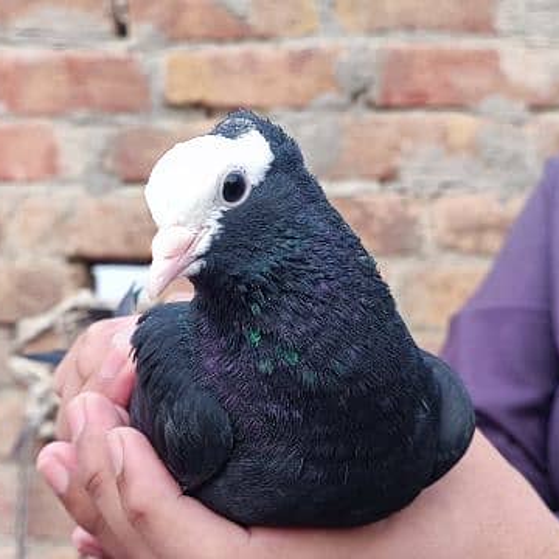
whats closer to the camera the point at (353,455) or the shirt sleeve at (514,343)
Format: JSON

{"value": "point at (353,455)"}

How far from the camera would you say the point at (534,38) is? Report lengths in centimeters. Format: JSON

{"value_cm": 160.1}

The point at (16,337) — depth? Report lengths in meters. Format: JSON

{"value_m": 1.642}

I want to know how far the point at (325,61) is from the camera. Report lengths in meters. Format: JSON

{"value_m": 1.606}

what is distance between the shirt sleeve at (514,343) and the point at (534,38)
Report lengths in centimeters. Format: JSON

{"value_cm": 31.5}

